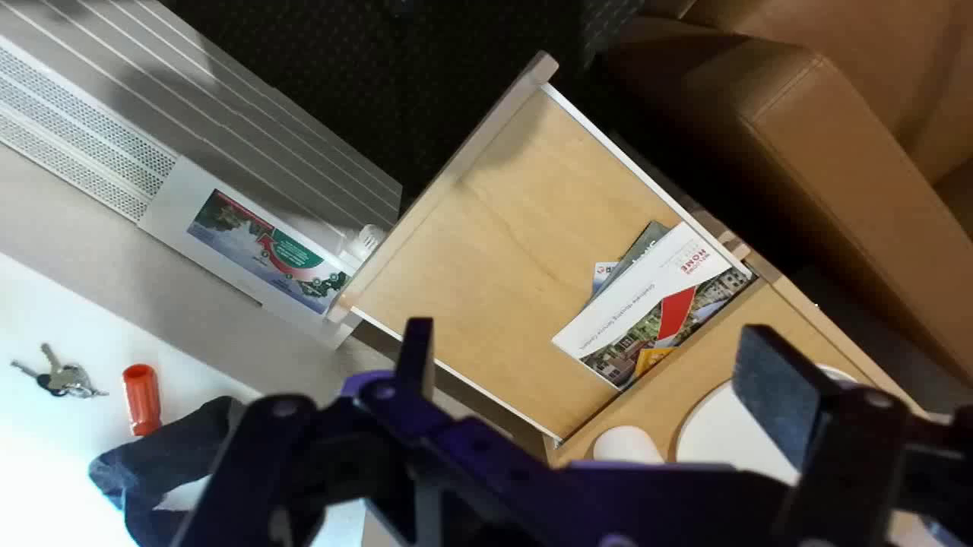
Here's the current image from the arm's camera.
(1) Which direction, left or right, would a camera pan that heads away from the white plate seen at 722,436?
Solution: Left
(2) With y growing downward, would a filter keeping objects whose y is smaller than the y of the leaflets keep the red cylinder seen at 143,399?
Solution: No
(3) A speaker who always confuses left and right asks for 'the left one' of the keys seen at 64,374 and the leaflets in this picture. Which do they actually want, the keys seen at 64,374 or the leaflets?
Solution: The leaflets
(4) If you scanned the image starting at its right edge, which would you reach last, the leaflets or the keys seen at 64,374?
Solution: The keys
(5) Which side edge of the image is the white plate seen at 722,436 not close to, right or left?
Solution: Left
